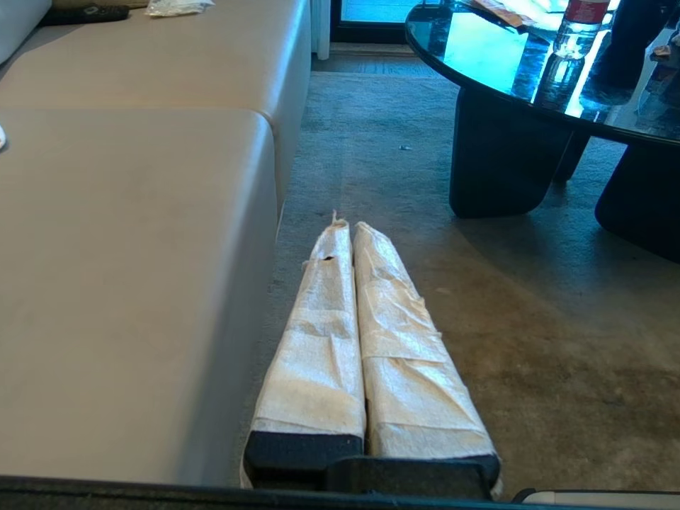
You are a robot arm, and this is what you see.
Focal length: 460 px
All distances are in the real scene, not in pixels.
Q1. How far off is the spot at pixel [287, 275] from the spot at pixel [10, 64]? A rough figure will do. Write numbers in words.
A1. Six hundred ninety-six millimetres

Q2. Not the pixel distance, the real one: how far is the spot at pixel [627, 29] from the spot at pixel [155, 125]? A rough figure will do. Write numbers in words.
A2. Eight hundred eighty-four millimetres

Q3. How far away from the viewer does the spot at pixel [522, 231] sit? A rough figure will do. Write numbers in words.
A3. One thousand two hundred four millimetres

Q4. Which is closer: the spot at pixel [10, 64], the spot at pixel [155, 125]?
A4. The spot at pixel [155, 125]

